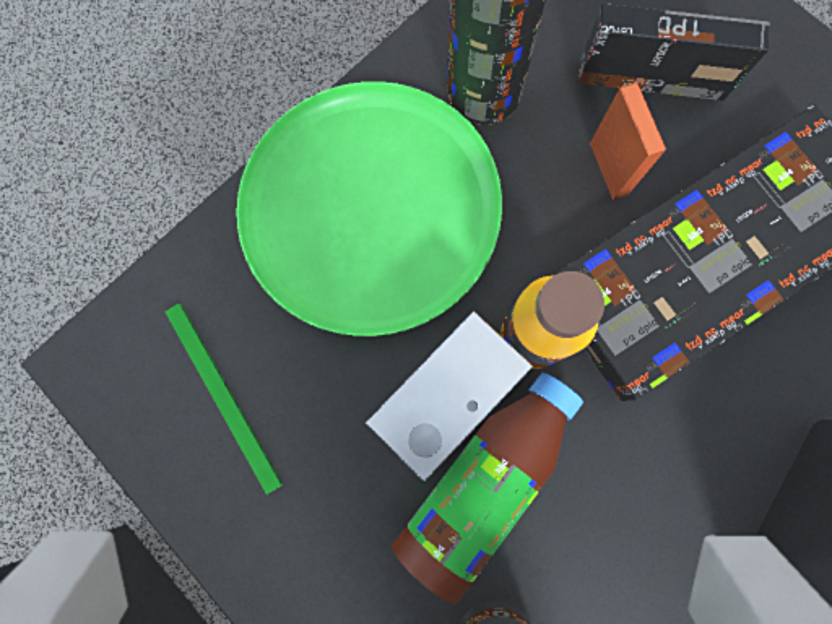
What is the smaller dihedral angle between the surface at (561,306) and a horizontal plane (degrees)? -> 0 deg
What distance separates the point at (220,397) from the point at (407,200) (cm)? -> 18 centimeters
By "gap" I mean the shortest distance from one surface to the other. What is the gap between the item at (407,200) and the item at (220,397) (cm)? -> 6 centimeters
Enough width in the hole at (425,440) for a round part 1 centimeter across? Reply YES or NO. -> YES
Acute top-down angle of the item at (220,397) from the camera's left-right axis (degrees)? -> 58 deg
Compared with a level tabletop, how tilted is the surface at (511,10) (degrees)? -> 90 deg
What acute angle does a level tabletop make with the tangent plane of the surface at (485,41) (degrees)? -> 90 deg
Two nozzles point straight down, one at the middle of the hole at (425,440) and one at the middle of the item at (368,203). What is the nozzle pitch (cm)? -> 16 centimeters
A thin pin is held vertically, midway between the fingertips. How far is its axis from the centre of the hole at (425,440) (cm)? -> 1 centimeter
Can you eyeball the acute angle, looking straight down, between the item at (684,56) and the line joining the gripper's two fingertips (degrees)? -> 9 deg
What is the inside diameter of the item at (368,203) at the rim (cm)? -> 18 centimeters
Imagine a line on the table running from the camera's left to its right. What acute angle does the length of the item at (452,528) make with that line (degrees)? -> 52 deg
